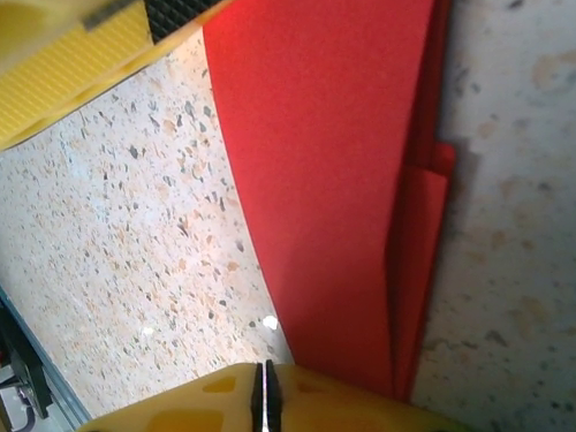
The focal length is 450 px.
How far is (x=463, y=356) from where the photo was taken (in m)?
0.062

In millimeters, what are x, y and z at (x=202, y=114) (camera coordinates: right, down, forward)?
(-17, -20, 86)

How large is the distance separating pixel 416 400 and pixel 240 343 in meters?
0.045

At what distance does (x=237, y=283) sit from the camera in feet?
0.317

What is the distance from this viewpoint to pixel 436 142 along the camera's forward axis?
5.5 centimetres

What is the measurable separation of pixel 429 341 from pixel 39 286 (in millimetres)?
240

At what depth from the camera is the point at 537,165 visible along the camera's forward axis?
1.91 inches

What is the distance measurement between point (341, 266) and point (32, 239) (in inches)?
7.99

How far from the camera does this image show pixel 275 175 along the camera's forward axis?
0.241 ft

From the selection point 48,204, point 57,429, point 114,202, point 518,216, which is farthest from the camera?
point 57,429

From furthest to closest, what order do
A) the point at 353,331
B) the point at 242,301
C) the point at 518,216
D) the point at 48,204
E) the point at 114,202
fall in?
the point at 48,204 → the point at 114,202 → the point at 242,301 → the point at 353,331 → the point at 518,216

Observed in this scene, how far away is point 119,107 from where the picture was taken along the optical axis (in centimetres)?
11.0

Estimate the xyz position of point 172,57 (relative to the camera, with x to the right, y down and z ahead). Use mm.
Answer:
(-23, -31, 87)

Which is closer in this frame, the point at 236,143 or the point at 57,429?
the point at 236,143

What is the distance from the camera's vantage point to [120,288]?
0.151 metres

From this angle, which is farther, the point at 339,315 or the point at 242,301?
the point at 242,301

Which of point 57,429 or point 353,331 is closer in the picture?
point 353,331

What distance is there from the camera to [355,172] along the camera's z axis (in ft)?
0.204

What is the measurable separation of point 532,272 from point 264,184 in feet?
0.136

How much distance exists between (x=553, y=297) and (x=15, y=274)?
32.0 cm

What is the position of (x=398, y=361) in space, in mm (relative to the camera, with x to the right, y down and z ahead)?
(17, 22, 69)

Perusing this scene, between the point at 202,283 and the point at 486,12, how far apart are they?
0.271 feet

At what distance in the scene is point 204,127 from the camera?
8.7 centimetres
